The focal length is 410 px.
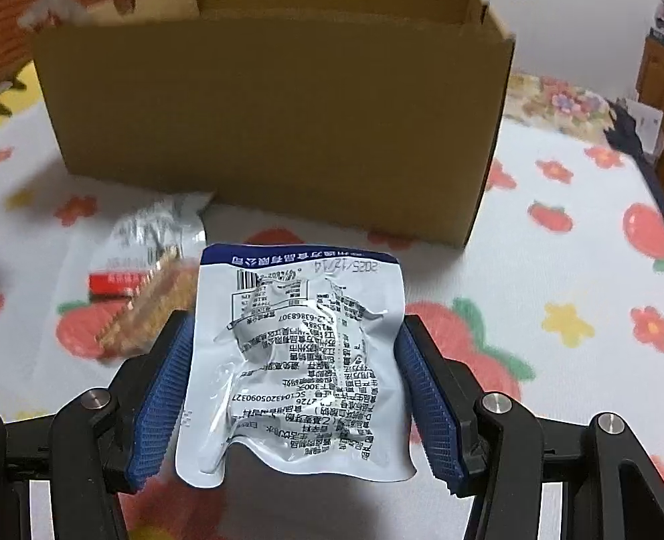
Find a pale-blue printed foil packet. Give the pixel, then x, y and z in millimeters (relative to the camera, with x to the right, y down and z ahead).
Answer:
[296,366], at (-9, 25, 104)

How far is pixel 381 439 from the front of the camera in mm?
97

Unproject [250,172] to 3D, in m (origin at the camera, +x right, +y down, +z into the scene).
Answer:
(-0.047, -0.056, 0.230)

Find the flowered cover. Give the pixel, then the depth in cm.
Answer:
(574, 279), 21.5 cm

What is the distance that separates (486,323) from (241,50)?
179mm

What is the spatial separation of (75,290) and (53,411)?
76mm

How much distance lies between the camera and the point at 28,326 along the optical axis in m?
0.175

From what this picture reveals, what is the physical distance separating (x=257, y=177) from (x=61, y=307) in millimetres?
135

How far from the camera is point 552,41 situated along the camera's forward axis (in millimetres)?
1603

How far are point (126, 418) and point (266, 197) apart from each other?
7.41 inches

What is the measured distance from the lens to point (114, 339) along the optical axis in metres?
0.166

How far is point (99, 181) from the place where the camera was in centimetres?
27.1

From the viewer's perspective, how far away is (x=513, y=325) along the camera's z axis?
19.3 cm

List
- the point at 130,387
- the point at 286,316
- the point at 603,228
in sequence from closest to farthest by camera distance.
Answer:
the point at 130,387 < the point at 286,316 < the point at 603,228

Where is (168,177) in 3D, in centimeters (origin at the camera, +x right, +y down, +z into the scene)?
(-10.7, -5.9, 25.0)

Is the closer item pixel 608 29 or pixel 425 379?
pixel 425 379

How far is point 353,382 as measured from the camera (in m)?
0.103

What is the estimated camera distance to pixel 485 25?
0.206 m

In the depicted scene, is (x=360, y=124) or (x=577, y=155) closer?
(x=360, y=124)
